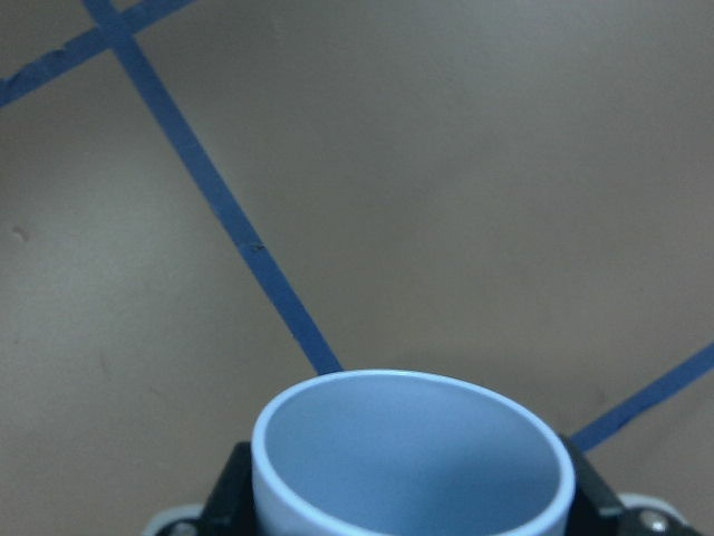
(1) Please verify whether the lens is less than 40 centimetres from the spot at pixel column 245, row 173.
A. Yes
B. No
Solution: A. Yes
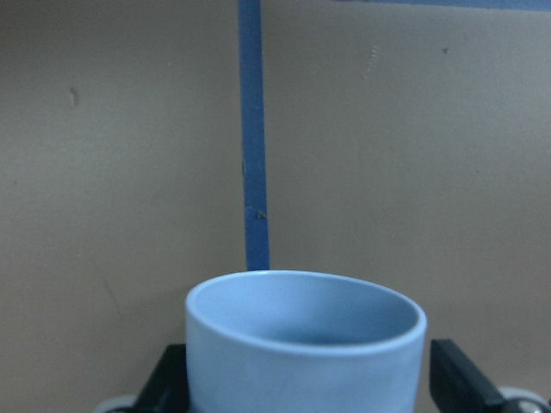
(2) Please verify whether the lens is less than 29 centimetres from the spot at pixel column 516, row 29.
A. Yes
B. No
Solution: A. Yes
